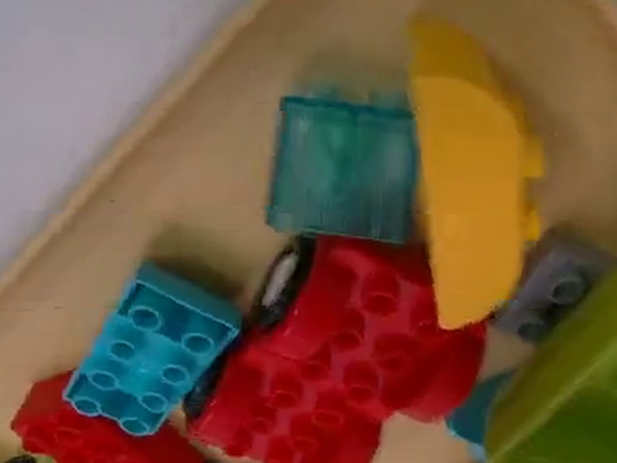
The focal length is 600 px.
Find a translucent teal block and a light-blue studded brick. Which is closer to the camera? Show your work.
Translucent teal block: at (343, 168), depth: about 13.7 cm
Light-blue studded brick: at (151, 348), depth: about 17.9 cm
Compare the depths: 13.7 < 17.9
Closer: translucent teal block
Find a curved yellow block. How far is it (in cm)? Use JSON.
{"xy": [466, 184], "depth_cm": 12.5}
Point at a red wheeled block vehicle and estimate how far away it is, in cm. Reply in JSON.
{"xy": [340, 351], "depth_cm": 16.7}
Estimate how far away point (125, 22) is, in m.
0.139
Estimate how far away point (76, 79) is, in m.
0.148
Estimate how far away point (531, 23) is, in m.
0.133
